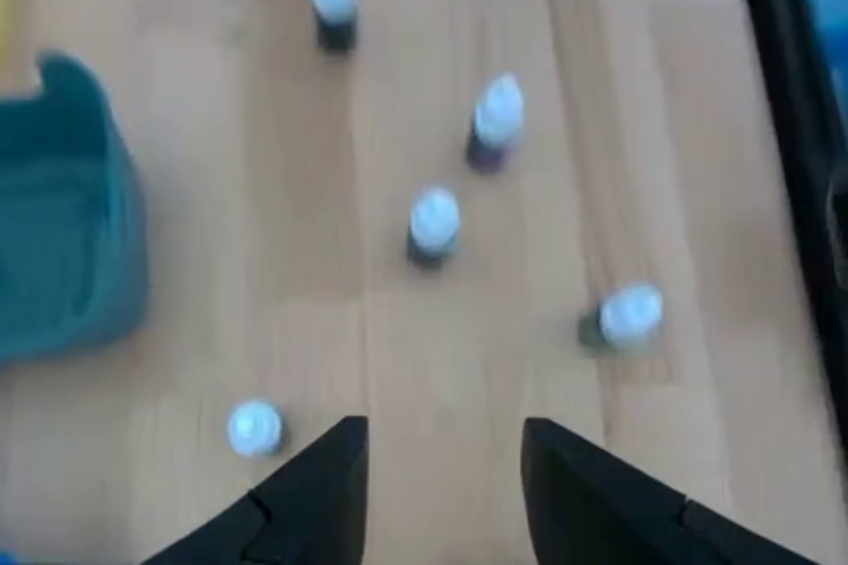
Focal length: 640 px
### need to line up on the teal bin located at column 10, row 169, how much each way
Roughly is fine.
17 cm to the left, 3 cm up

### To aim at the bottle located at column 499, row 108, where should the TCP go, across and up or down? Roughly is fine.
3 cm to the right, 5 cm up

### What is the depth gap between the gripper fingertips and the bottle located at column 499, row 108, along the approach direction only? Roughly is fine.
15 cm

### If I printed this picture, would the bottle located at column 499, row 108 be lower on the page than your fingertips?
no

